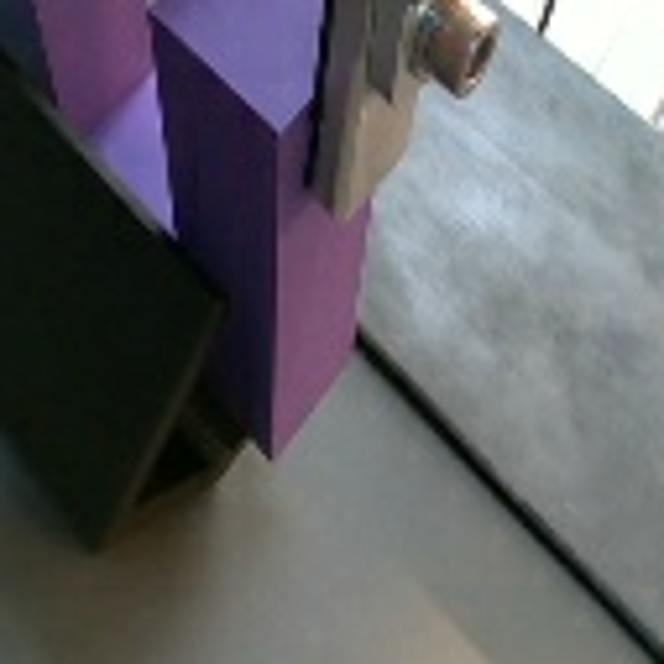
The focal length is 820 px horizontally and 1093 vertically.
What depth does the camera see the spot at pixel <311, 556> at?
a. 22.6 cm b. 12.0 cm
a
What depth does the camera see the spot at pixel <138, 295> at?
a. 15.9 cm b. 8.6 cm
a
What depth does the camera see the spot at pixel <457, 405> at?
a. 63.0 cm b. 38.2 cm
b
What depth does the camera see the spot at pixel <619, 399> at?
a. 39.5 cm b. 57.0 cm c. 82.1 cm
a
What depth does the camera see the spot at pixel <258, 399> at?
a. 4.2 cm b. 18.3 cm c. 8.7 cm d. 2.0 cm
b
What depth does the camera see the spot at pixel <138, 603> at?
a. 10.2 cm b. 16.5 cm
b
